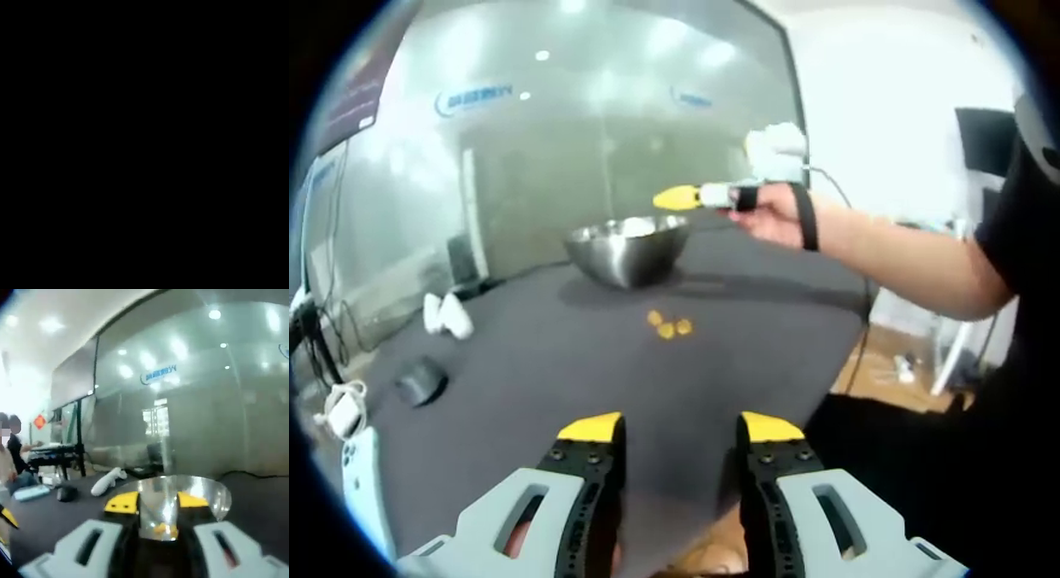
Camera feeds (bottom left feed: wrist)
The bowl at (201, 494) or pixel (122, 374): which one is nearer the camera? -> The bowl at (201, 494) is in front.
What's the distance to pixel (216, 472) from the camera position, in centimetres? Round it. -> Somewhere near 49 centimetres.
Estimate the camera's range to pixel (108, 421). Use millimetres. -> 951 millimetres from the camera.
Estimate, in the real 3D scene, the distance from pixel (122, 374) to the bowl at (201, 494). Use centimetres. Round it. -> It's about 89 centimetres.
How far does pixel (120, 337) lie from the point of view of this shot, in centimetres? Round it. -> It's roughly 88 centimetres from the lens.
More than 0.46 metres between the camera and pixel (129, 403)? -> Yes.
